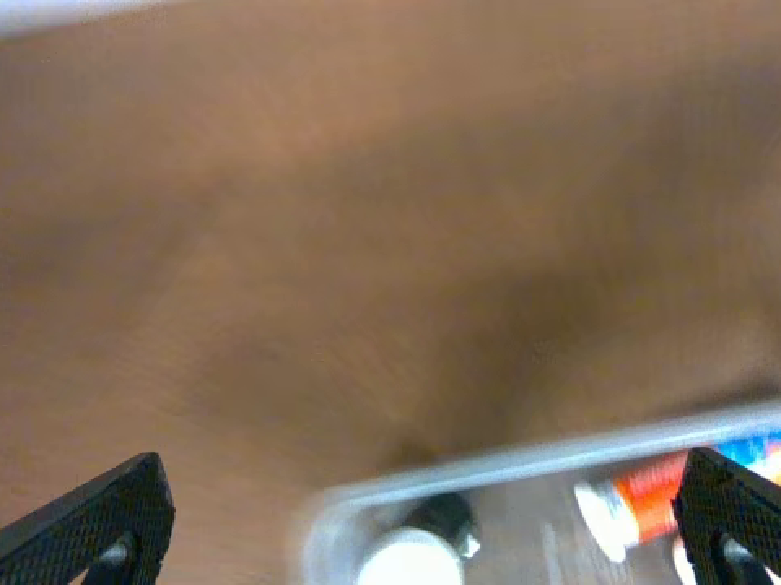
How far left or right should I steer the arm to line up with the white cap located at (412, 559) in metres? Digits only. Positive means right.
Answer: -0.005
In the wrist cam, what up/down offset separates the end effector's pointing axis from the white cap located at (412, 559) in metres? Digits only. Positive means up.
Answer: -0.087
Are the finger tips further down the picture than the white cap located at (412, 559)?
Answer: no
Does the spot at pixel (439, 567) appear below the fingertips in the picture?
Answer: yes
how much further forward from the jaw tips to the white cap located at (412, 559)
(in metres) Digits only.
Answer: 0.050
